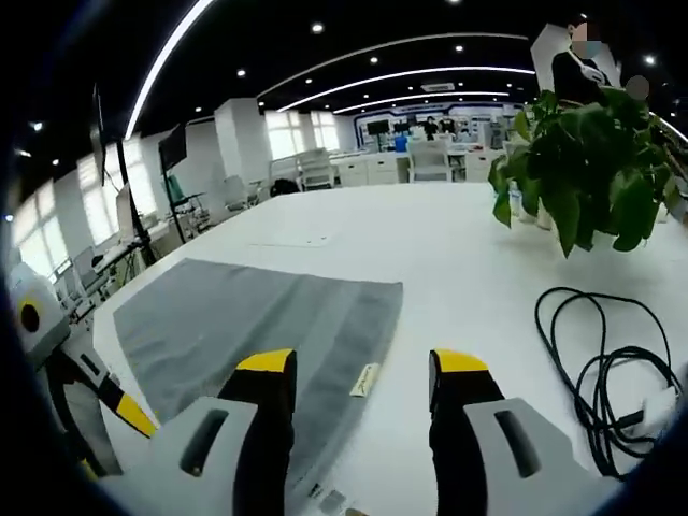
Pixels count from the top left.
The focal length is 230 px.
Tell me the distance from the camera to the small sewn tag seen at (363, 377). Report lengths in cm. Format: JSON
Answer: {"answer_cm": 19.8}
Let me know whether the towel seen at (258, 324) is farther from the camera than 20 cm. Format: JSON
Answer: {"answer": true}
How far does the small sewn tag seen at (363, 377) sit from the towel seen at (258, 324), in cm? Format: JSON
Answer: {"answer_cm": 17.5}
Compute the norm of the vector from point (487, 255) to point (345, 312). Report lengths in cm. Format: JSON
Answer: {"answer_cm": 25.8}
